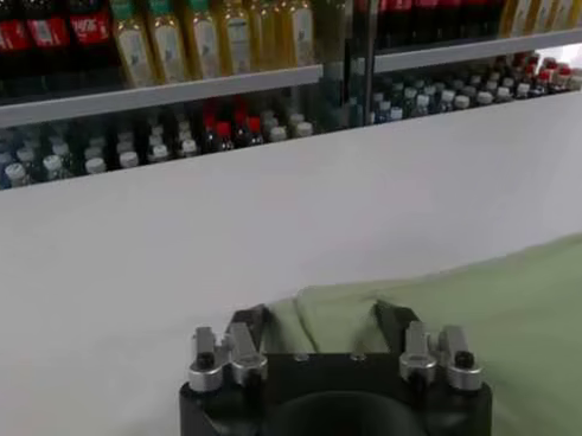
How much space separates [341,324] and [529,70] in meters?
1.320

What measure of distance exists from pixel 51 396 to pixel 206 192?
193 millimetres

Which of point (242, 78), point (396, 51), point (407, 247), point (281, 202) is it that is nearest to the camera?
point (407, 247)

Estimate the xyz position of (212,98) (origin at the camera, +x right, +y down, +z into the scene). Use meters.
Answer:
(-0.202, -0.308, 1.022)

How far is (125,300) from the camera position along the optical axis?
251 millimetres

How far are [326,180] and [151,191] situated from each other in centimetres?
15.8

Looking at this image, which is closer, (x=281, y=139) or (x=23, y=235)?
(x=23, y=235)

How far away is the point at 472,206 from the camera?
0.318 m

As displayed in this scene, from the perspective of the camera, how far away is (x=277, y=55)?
2.924 feet

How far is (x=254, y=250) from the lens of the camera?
28.4 cm

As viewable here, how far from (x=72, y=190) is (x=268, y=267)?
212 millimetres

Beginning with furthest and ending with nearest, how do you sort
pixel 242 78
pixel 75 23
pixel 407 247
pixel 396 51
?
pixel 396 51
pixel 242 78
pixel 75 23
pixel 407 247

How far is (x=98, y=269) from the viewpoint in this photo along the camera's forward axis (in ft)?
0.898

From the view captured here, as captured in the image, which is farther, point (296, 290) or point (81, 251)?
point (81, 251)

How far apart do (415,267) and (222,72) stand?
73.6cm

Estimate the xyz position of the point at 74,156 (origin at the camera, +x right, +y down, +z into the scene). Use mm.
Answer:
(-514, -144, 934)

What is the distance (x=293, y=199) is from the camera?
0.336 meters

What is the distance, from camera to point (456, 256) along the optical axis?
0.894ft

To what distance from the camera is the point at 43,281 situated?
26.6 centimetres

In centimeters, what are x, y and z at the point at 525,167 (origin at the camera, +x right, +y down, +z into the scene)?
(22.2, -4.8, 36.5)

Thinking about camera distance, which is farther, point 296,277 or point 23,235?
point 23,235

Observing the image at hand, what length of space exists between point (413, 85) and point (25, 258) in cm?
113.1

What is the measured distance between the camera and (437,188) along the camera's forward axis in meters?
0.340
